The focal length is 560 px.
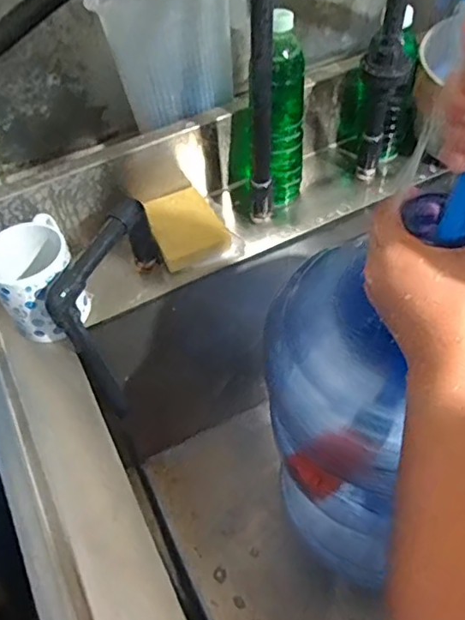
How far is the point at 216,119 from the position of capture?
63.0 centimetres

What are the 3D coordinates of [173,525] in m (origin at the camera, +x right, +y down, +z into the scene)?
(-0.085, 0.309, 0.792)

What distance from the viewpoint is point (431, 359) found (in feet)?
1.186

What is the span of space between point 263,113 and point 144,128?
170mm

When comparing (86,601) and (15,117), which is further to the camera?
(15,117)

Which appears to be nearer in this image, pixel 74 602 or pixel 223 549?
pixel 74 602

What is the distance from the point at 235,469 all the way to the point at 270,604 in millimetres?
193

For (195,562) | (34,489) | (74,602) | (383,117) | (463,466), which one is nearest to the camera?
(463,466)

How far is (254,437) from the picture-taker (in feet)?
2.834

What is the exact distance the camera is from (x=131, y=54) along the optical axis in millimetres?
569

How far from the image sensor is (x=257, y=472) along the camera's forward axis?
83.9 cm

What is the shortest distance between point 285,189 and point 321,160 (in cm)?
9.0

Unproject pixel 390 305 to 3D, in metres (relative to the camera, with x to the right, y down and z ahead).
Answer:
(0.108, -0.003, 0.382)

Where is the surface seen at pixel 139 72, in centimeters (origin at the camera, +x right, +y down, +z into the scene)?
(-9.8, -24.8, 58.8)

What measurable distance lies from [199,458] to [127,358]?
0.247m

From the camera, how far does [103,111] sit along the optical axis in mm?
710

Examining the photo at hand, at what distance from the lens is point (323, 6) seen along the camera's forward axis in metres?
0.755

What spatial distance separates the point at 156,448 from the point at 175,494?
7.7 centimetres

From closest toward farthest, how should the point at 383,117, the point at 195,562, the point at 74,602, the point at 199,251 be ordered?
1. the point at 74,602
2. the point at 199,251
3. the point at 383,117
4. the point at 195,562

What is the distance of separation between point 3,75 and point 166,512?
606 mm

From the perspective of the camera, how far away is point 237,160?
2.215 feet

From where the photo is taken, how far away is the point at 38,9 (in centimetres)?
53.3

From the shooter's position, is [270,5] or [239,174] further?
[239,174]
